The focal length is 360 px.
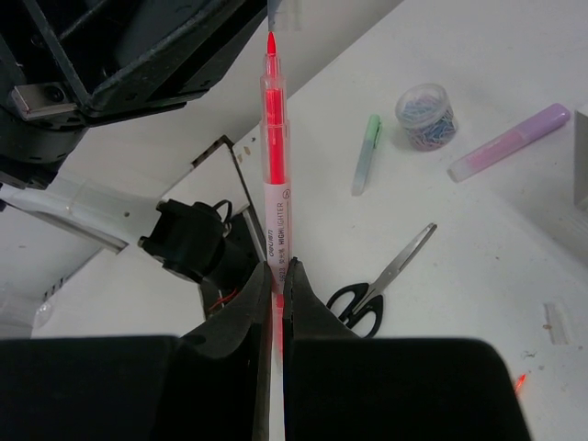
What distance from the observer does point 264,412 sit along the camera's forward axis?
0.08 meters

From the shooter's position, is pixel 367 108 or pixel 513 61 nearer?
pixel 513 61

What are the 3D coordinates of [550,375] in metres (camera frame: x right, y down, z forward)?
(0.196, 0.117, 0.276)

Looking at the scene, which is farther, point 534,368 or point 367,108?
point 367,108

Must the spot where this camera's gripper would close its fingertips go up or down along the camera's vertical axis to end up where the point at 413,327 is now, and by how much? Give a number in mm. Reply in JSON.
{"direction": "down", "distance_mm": 82}

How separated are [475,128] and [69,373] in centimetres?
46.3

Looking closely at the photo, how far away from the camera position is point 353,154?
505 mm

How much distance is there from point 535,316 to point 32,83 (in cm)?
36.2

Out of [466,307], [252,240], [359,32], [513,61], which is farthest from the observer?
[359,32]

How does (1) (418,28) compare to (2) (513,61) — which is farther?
(1) (418,28)

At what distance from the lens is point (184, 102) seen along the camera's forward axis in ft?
0.53

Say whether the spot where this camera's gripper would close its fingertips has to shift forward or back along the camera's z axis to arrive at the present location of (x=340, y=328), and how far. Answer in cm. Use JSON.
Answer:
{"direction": "back", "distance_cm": 6.8}

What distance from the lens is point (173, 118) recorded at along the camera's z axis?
2.196 ft

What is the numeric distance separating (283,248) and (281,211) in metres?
0.01

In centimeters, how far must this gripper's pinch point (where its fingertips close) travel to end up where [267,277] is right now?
2.7

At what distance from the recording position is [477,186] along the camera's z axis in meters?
0.38

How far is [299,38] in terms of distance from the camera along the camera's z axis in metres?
0.64

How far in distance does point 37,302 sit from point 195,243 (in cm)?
67.4

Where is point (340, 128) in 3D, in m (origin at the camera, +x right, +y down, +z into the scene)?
(0.067, -0.143, 0.546)

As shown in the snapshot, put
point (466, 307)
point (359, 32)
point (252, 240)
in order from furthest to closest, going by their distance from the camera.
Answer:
point (359, 32)
point (252, 240)
point (466, 307)

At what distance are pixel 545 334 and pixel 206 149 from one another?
63.3cm

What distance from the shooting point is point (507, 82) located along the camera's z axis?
42.0 cm

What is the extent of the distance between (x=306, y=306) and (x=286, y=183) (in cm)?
4.4

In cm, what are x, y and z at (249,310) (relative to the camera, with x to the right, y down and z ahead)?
(-1.2, 2.2, 9.3)

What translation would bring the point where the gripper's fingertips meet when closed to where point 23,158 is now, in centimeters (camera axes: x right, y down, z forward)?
(-15.3, -5.7, 5.9)

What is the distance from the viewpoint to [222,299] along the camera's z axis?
1.624ft

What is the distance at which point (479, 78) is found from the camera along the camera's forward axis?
0.45 meters
